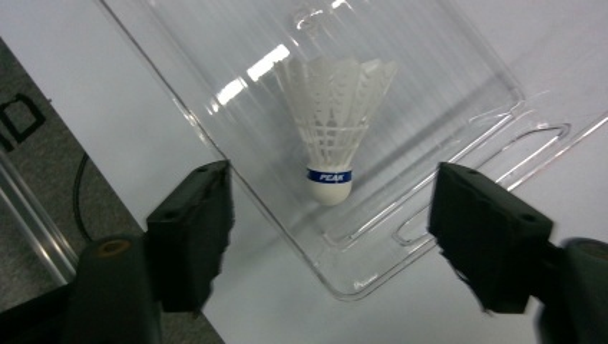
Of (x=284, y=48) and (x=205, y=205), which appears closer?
(x=205, y=205)

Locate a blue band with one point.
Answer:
(330, 177)

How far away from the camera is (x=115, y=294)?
0.055 meters

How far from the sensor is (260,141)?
19.9cm

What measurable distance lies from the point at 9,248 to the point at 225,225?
117.3 cm

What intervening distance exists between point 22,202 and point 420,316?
1117 mm

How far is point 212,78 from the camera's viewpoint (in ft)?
0.653

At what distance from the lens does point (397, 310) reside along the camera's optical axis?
0.649ft

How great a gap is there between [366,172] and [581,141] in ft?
0.435

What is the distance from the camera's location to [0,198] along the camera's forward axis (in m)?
0.889

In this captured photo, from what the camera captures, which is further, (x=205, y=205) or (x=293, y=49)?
(x=293, y=49)

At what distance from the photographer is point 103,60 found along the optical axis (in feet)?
0.667

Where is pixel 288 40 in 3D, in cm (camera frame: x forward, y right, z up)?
(19.5, -1.0, 8.3)

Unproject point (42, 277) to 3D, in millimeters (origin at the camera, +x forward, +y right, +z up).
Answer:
(895, -759, -305)

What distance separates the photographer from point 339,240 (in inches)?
7.78

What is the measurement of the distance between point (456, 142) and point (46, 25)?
27.7 centimetres

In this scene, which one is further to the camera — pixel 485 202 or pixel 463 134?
pixel 463 134

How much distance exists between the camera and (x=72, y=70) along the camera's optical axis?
0.672 ft
